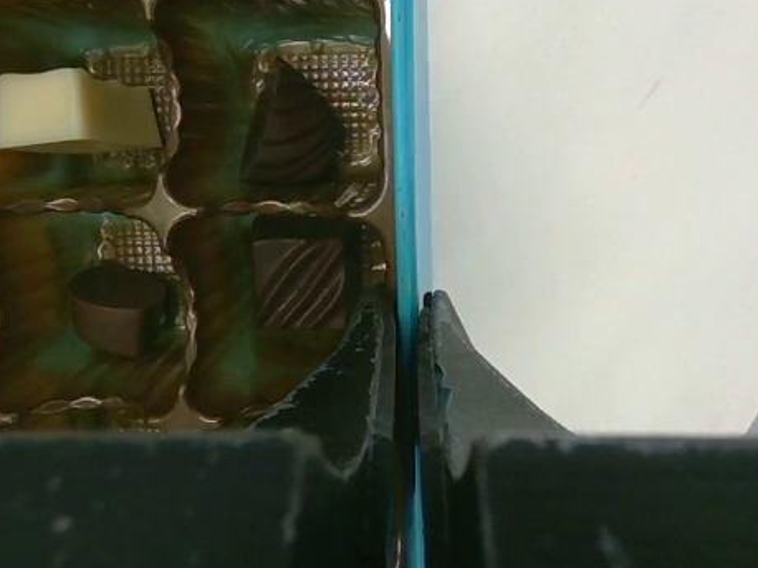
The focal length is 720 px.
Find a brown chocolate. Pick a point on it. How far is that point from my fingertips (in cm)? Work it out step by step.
Where the fingertips would meet: at (410, 303), depth ~ 15.0 cm
Brown chocolate: at (116, 293), depth ~ 16.6 cm
Ahead = object depth - fingertip depth = 16.6 - 15.0 = 1.6 cm
Right of the fingertips ~ -6.8 cm
Down from the fingertips ~ 0.0 cm
Distance = sqrt(ahead**2 + right**2 + down**2) = sqrt(1.6**2 + (-6.8)**2 + 0.0**2) = 7.0 cm
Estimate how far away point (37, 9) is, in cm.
15.7
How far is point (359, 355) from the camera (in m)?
0.103
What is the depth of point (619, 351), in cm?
33.7
